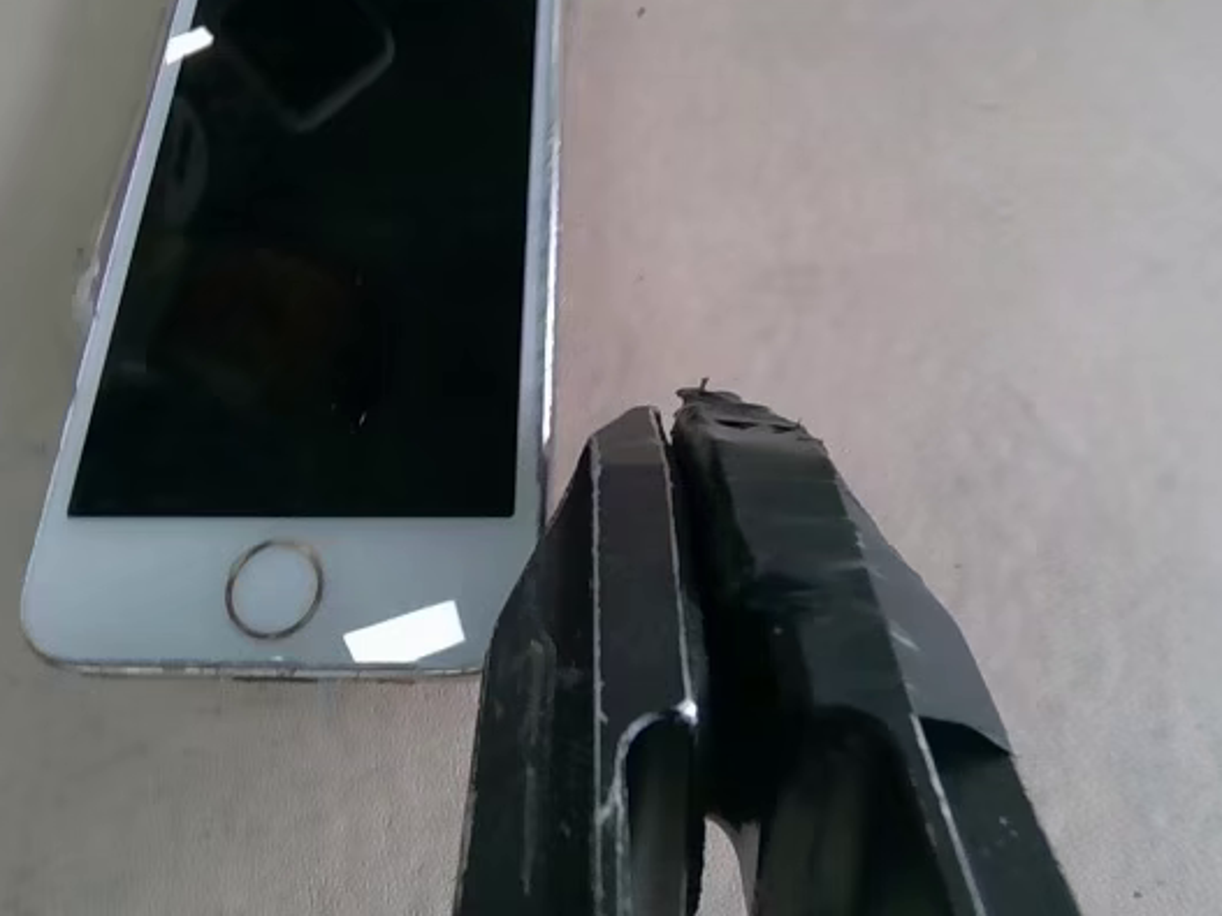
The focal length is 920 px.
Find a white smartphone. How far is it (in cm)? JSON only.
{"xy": [300, 474], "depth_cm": 10.7}
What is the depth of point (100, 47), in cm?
15.4
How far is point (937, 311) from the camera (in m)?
0.132
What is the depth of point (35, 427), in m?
0.128
